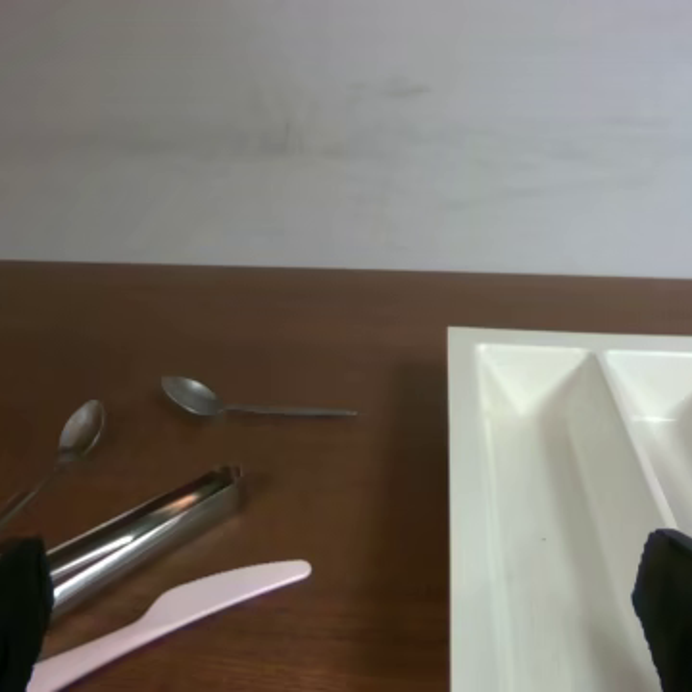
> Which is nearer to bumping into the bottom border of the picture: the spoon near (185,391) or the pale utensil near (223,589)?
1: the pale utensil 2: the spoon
1
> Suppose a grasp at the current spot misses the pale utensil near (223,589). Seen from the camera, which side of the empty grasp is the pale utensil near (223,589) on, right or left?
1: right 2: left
2
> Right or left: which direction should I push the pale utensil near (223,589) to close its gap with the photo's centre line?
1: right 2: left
1
